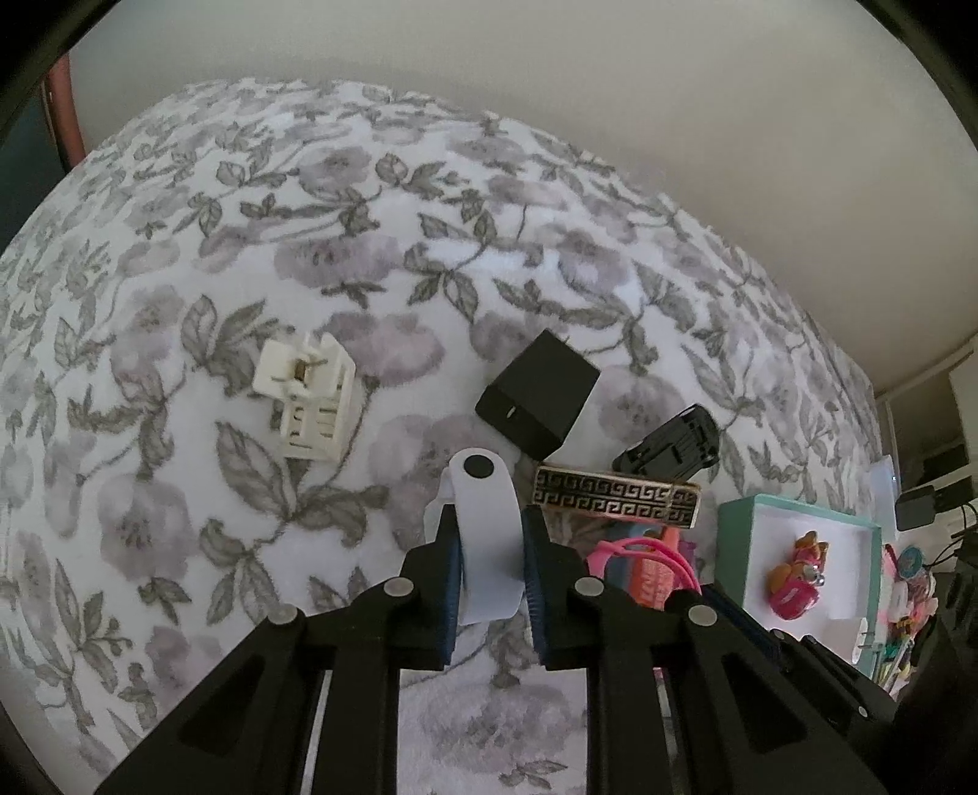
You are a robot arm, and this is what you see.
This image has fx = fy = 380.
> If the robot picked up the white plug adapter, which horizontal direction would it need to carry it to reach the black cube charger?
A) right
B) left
A
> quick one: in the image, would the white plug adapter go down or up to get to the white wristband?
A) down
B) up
A
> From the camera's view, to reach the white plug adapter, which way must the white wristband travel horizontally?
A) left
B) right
A
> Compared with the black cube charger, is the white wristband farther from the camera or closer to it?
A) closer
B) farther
A
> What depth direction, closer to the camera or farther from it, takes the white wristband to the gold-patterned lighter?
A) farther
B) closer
A
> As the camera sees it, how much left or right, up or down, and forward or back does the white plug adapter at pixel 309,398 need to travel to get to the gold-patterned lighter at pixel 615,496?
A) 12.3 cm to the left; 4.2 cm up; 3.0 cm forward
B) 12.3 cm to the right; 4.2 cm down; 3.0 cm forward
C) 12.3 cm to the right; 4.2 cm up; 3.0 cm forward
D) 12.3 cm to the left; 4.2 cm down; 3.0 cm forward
B
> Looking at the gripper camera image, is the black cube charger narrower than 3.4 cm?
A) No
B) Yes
A
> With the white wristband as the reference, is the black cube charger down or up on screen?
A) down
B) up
B
